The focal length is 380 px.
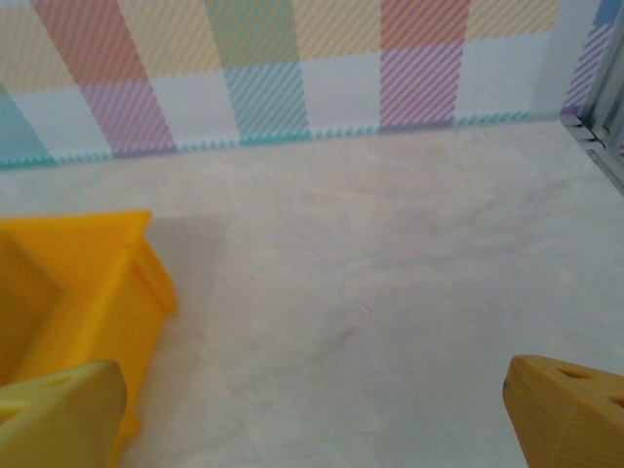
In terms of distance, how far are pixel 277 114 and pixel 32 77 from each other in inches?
11.02

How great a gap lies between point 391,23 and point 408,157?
5.37 inches

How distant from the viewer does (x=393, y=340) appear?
26.1 cm

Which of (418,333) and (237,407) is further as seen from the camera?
(418,333)

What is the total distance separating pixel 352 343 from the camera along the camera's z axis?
263 mm

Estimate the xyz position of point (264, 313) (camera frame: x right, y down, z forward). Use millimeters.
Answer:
(-32, 59, 289)

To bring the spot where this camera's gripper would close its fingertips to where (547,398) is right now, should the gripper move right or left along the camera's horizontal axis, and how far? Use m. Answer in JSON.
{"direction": "right", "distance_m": 0.048}

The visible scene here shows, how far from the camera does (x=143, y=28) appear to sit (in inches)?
15.50

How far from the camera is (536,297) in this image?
271 millimetres

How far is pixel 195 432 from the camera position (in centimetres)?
23.4

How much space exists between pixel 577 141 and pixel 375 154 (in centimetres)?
20.5

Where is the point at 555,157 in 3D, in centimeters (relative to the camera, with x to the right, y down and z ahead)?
(24.4, -7.7, 37.4)

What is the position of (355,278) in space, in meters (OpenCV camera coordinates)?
(0.038, 0.034, 0.302)

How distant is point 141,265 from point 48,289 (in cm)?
12.0

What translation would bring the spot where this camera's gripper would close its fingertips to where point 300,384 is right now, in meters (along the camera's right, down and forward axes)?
(-0.006, 0.062, 0.155)

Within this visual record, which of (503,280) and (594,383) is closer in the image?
(594,383)

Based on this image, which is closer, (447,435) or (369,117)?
(447,435)

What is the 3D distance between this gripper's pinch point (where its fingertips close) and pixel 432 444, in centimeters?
16.3

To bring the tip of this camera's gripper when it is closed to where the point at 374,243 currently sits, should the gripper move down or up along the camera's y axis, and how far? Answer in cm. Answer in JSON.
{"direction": "up", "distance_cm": 2.8}

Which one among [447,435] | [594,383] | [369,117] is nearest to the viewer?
[594,383]

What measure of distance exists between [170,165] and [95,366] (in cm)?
38.7

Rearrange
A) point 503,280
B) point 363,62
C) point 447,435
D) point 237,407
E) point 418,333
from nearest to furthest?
point 447,435, point 237,407, point 418,333, point 503,280, point 363,62

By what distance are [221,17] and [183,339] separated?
0.316m

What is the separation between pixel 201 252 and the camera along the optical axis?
341 mm

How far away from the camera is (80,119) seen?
0.468m

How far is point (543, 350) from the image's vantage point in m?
0.244

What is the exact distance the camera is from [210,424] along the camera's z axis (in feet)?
0.777
